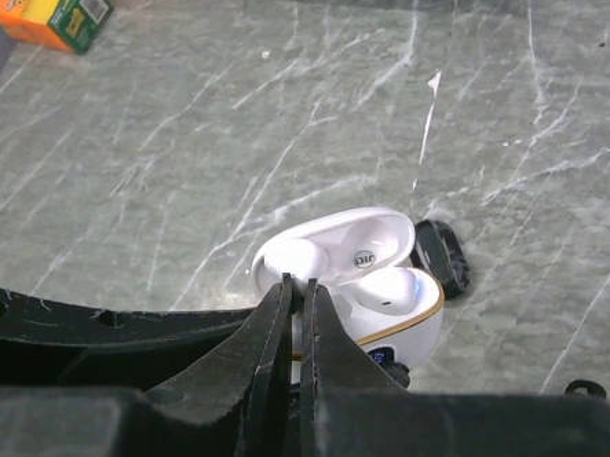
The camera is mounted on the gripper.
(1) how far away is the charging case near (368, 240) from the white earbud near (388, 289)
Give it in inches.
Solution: 0.8 in.
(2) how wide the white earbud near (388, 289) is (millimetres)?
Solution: 19 mm.
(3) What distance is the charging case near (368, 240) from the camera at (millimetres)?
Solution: 179 mm.
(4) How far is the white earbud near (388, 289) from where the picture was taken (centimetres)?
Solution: 16.5 cm.
